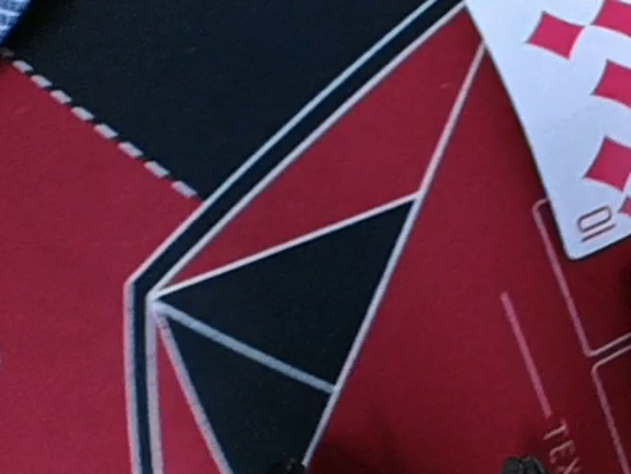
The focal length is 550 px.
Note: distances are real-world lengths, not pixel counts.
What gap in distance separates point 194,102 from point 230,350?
0.051 meters

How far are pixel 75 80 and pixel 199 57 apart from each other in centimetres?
3.0

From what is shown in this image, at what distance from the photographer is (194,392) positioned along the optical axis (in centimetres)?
11.0

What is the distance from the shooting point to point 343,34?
110 mm

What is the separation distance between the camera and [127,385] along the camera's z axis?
111 mm

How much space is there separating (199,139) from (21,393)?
0.072 m

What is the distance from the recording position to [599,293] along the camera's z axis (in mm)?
104

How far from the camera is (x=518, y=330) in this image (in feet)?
0.345

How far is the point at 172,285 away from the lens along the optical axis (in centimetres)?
11.1

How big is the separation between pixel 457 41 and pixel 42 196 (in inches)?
3.82

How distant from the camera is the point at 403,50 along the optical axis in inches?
4.28

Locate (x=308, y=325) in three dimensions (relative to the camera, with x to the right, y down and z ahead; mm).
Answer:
(-2, 18, 108)

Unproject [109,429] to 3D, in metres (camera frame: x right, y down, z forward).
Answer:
(-0.046, 0.042, 0.111)

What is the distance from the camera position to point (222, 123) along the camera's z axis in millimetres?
111
